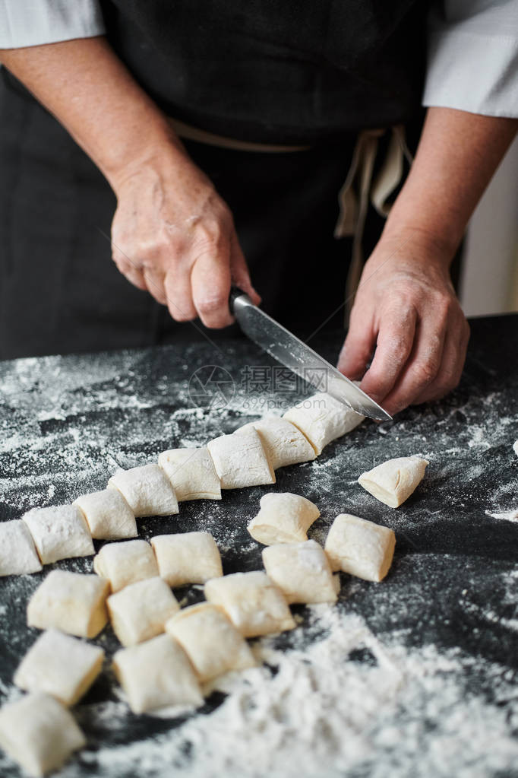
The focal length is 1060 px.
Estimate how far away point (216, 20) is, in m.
0.806
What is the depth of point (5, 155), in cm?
98.5
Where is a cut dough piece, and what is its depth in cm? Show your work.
Pixel: (60, 667)
Endpoints: (14, 673), (102, 663)
Size in the image = √((102 - 14)² + (673 - 663)²) = 89 px
True size ≈ 5.0 cm
Depth = focal length · true size / size in the image = 1060 · 5.0 / 89 = 59.6 cm
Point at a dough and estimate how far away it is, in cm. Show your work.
Pixel: (210, 641)
Endpoints: (177, 613), (244, 669)
Size in the image = √((244 - 177)² + (669 - 613)²) = 87 px
True size ≈ 5.1 cm
Depth = focal length · true size / size in the image = 1060 · 5.1 / 87 = 62.1 cm
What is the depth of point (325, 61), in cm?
84.0
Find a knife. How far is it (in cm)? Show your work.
Pixel: (299, 357)
Endpoints: (229, 300), (386, 420)
Size in the image = √((386 - 229)² + (420 - 300)²) = 198 px
True size ≈ 15.1 cm
Depth = focal length · true size / size in the image = 1060 · 15.1 / 198 = 80.8 cm
